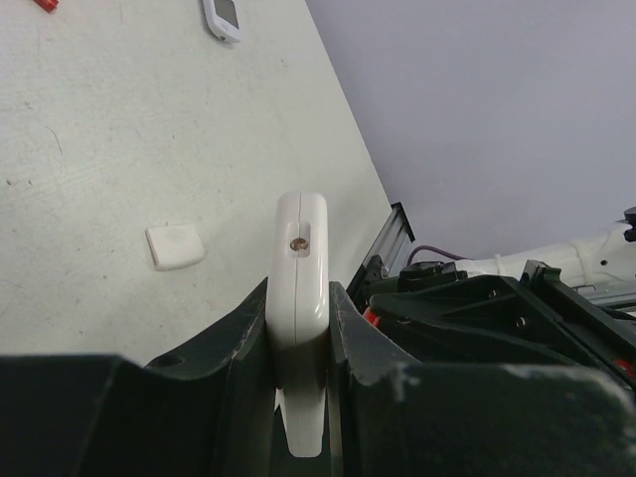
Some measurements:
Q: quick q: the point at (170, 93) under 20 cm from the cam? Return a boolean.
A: false
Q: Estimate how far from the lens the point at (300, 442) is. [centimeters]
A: 16.3 cm
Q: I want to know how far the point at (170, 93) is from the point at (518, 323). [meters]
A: 0.340 m
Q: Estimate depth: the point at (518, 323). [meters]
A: 0.205 m
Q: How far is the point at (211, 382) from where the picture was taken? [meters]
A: 0.059 m
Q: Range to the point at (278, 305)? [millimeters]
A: 102 mm
